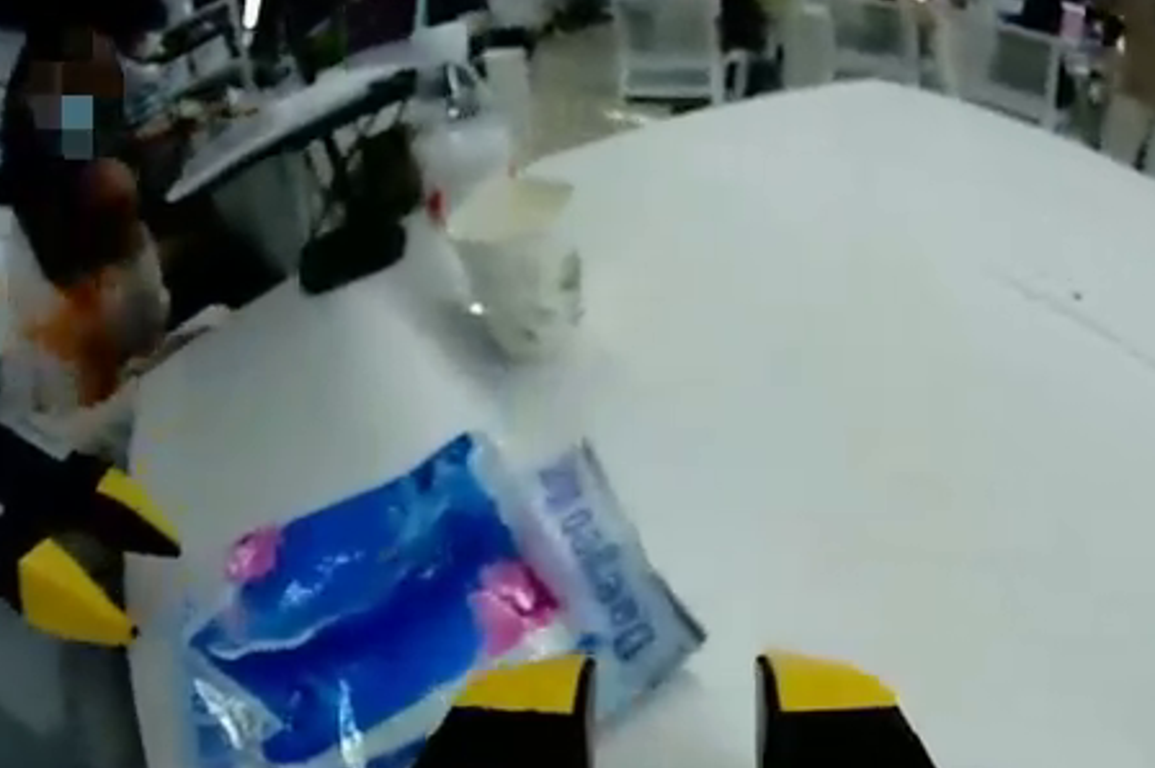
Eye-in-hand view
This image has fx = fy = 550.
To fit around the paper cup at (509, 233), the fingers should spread 2.1 inches.
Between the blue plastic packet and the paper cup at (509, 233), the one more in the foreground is the blue plastic packet.
